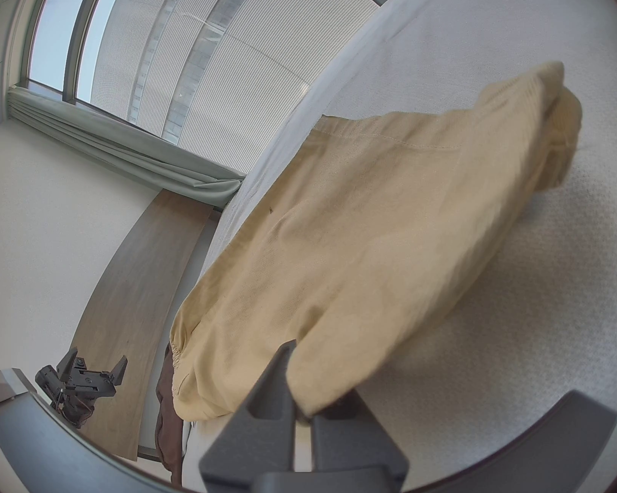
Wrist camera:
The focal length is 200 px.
distance from the surface at (212, 163) to the surface at (176, 331) is roughly 106 centimetres
A straight line from the surface at (212, 169) to the surface at (171, 172) would be 26 centimetres long.
Out of the surface at (238, 83) and the surface at (171, 172), the one further from the camera is the surface at (171, 172).
Relative to the camera, the surface at (224, 197) sits at a depth of 115 centimetres.
Measured from the camera, the closer of the surface at (176, 331) and the surface at (212, 163) is the surface at (176, 331).
